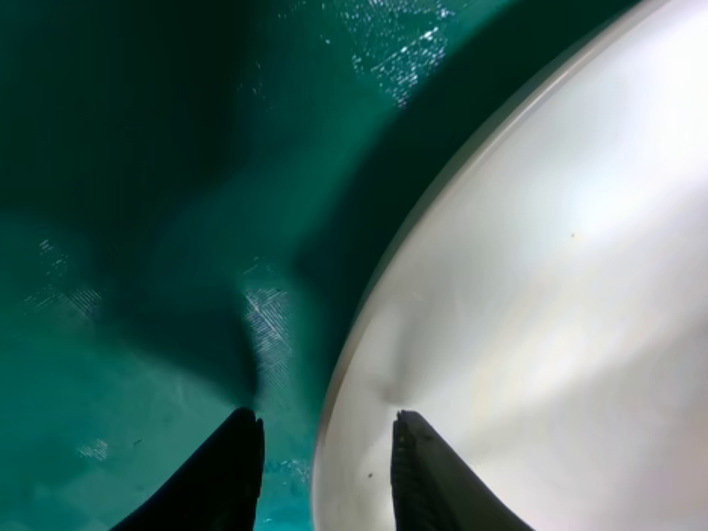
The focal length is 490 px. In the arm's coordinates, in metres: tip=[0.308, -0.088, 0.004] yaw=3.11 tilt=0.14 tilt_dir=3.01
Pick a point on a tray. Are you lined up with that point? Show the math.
Tray: at (492, 312)
Going straight down, the gripper lands at: (322, 427)
Error right in the picture ≈ 0.032 m
Error up in the picture ≈ 0.023 m
Picture right, in the arm's axes = (cos(yaw), sin(yaw)) = (cos(3.11), sin(3.11)) = (-1.000, 0.032)
Picture up, in the arm's axes = (-sin(yaw), cos(yaw)) = (-0.032, -1.000)
Move = error right * picture right + error up * picture up = 0.032 * (-1.000, 0.032) + 0.023 * (-0.032, -1.000) = (-0.033, -0.022) m
New position = tip + move = (0.308, -0.088) + (-0.033, -0.022) = (0.275, -0.110) m
Distance to move = sqrt((-0.033)^2 + (-0.022)^2) = 0.040 m
Lined up (within 0.02 m)? 0.040 >= 0.02, so no
